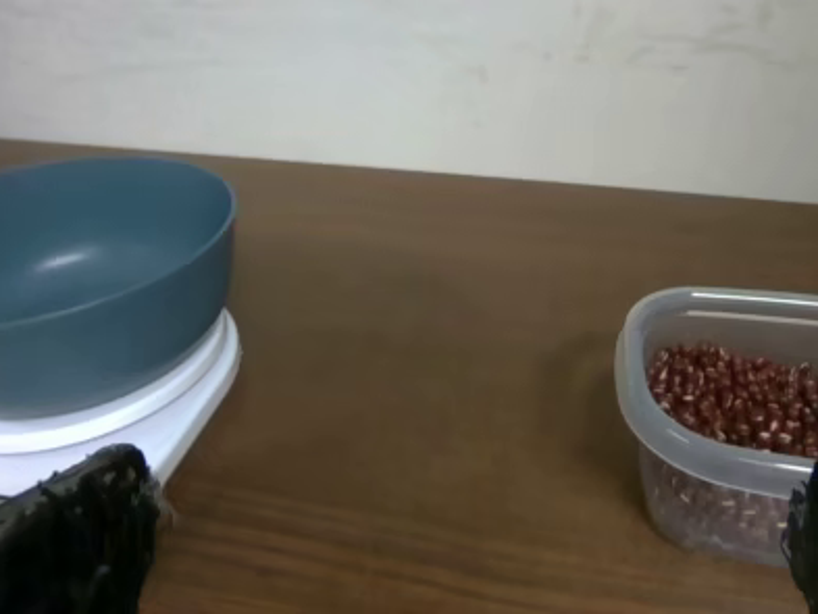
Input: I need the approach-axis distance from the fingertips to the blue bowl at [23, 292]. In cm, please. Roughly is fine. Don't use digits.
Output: Twenty-five centimetres.
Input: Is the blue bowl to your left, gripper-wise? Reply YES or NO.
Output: YES.
